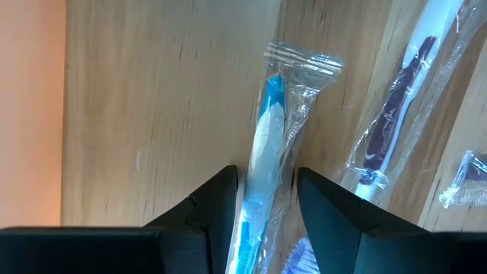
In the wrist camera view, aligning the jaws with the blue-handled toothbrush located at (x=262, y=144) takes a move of 0.4 cm to the left and 2.1 cm up.
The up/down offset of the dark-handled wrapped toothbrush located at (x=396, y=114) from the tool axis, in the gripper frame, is 3.3 cm up.
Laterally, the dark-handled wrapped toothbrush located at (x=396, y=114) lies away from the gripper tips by 4.7 cm to the right.
